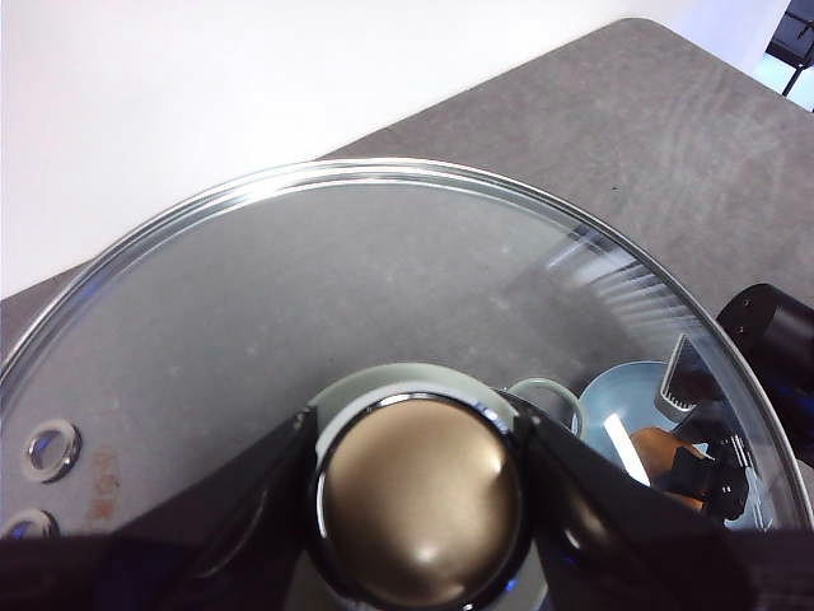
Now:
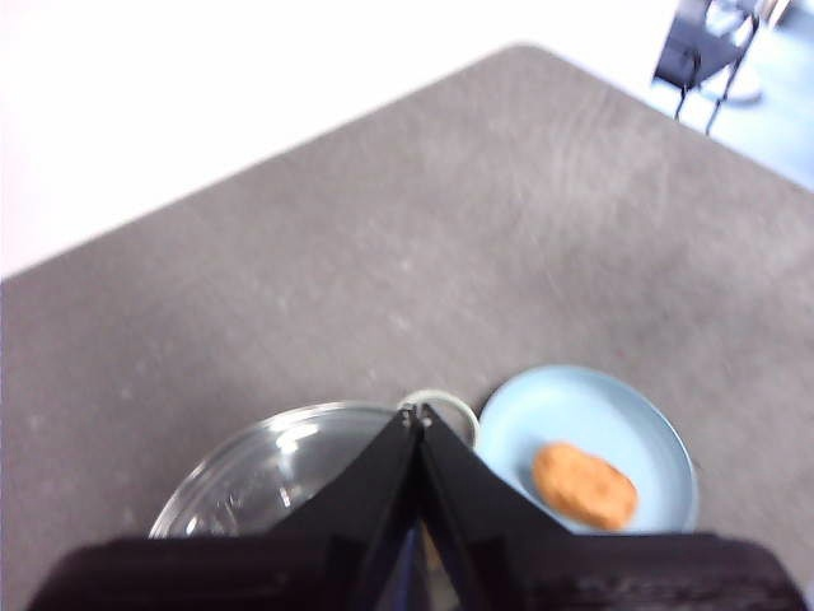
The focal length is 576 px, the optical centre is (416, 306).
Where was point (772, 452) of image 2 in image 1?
out of view
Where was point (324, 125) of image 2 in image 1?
[431, 101]
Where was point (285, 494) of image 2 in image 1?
hidden
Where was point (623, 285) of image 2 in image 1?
[728, 279]
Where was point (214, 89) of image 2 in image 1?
[335, 69]
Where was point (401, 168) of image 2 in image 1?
[504, 148]
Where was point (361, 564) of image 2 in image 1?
on the gripper
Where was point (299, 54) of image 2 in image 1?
[415, 33]
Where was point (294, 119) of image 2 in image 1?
[404, 96]
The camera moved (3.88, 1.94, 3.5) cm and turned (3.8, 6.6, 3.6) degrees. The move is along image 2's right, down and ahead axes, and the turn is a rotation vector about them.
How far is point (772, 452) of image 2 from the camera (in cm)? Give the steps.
Same point in image 1: out of view, so can't triangulate
Depth by eye ≈ 57.5 cm
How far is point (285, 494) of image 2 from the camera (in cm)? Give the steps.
Same point in image 1: hidden, so can't triangulate
Depth by eye ≈ 42.5 cm
